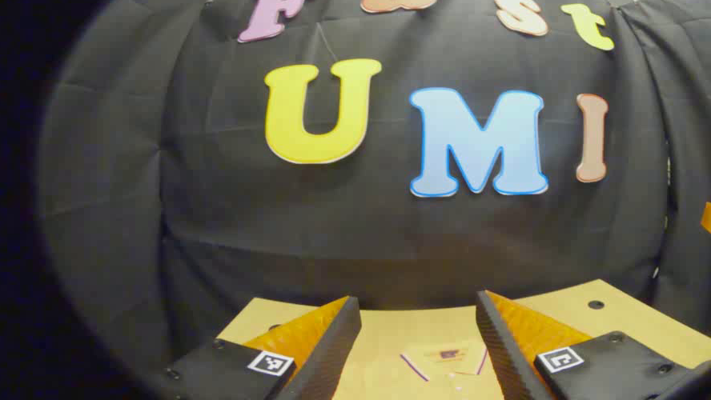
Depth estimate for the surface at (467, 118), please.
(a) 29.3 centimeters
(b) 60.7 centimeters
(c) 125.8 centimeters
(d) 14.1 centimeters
(b)
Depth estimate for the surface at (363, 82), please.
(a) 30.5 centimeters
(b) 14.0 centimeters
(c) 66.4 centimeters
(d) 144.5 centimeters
(c)
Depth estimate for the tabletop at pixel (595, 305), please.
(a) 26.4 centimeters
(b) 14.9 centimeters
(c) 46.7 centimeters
(c)
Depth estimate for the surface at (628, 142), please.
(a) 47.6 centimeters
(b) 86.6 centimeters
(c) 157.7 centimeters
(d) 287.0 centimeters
(a)
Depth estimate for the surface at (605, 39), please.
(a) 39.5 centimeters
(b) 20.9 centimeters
(a)
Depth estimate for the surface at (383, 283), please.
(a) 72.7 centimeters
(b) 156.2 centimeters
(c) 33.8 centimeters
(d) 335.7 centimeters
(a)
